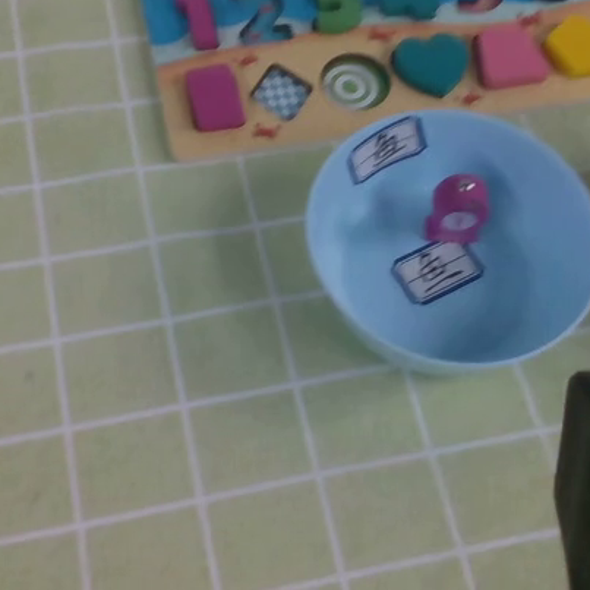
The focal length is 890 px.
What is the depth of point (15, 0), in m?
0.46
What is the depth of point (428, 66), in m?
0.44
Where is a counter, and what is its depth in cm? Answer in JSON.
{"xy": [13, 328], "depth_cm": 38.0}
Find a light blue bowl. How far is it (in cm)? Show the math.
Location: (526, 312)
Endpoints: (438, 111), (473, 366)
Apparent size = √((473 - 438)² + (366 - 111)²) = 257 px
Physical size ≈ 11.0 cm
Distance = focal length · physical size / apparent size = 890 · 11.0 / 257 = 38.1 cm
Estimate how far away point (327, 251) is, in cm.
38.6
